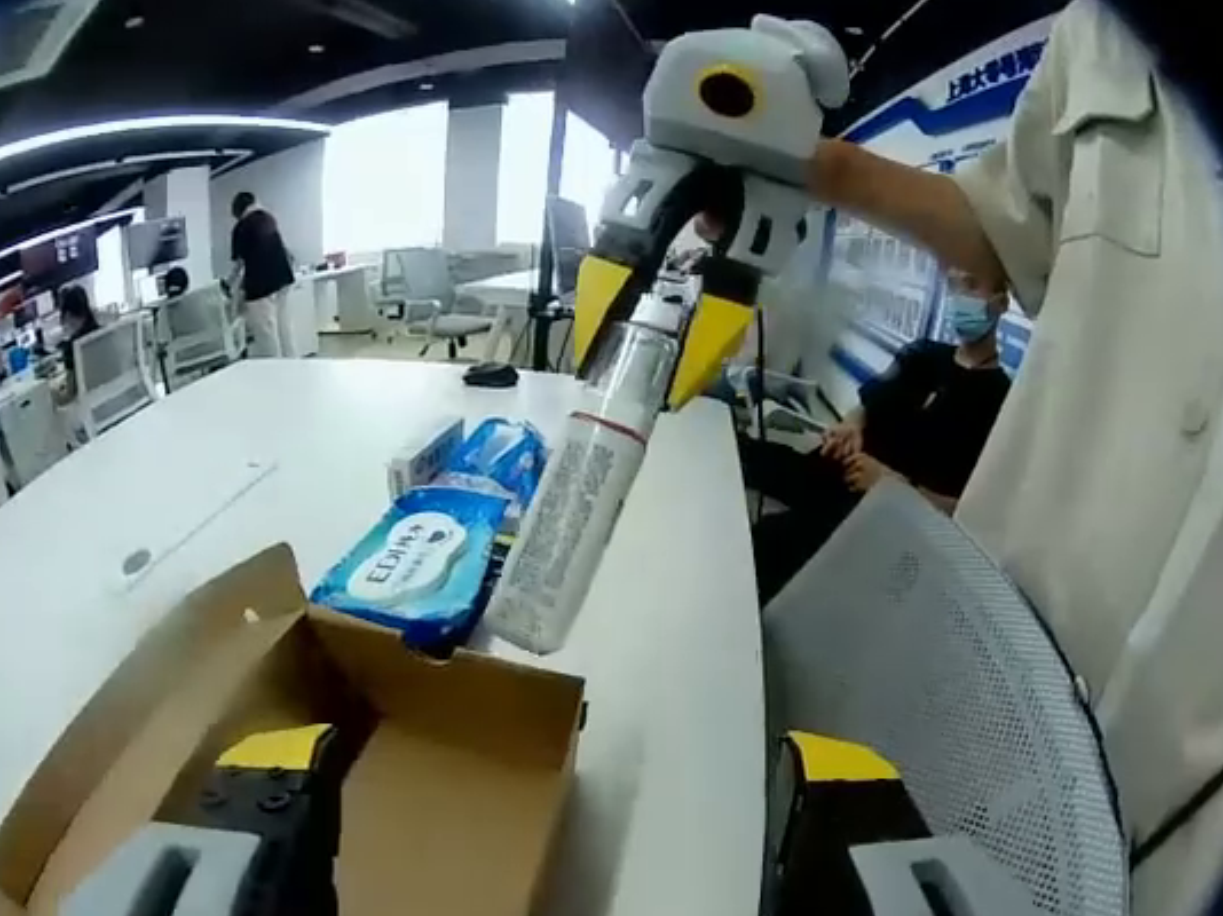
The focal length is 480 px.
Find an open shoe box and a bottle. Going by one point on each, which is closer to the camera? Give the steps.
Open shoe box: at (436, 814), depth ≈ 22.2 cm
Bottle: at (580, 502), depth ≈ 15.7 cm
Comparison: 15.7 < 22.2
Answer: bottle
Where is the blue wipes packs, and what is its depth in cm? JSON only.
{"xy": [413, 559], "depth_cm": 34.1}
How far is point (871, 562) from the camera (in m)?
0.29
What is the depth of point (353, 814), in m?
0.21
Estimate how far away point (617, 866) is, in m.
0.20
